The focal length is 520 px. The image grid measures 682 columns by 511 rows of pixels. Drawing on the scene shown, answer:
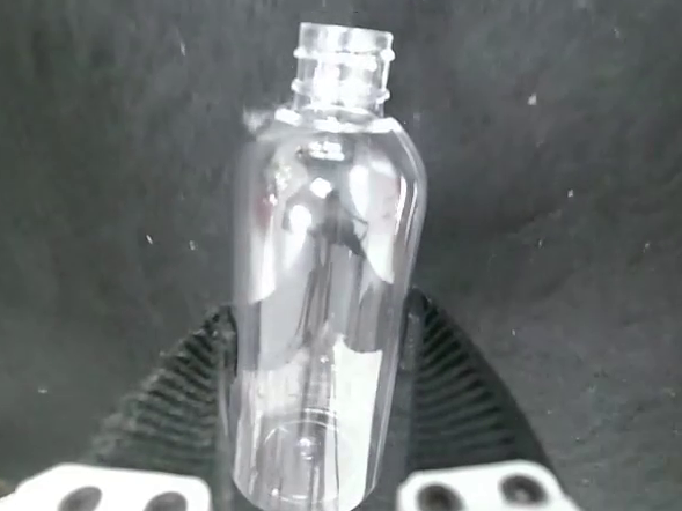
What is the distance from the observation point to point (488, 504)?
3.01 inches

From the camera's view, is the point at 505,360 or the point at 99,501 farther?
the point at 505,360

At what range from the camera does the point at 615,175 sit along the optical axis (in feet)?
0.434

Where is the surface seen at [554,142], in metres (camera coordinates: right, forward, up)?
(0.052, 0.129, 0.028)

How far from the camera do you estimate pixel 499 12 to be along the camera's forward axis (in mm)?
114

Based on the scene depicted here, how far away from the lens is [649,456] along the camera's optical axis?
0.183 metres

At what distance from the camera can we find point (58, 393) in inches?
7.21

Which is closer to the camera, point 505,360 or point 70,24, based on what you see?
point 70,24

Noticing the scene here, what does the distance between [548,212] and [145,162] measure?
0.348 feet

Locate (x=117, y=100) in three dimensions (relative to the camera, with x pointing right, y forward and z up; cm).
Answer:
(-5.5, 12.8, 3.8)

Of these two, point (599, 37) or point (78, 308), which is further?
point (78, 308)

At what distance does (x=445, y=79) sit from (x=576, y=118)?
0.108ft

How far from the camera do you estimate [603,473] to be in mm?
189

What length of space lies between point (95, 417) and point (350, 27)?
0.519ft

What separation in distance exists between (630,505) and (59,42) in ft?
0.776

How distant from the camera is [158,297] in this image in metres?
0.159

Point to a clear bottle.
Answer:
(324, 266)

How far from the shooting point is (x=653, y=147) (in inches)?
5.05
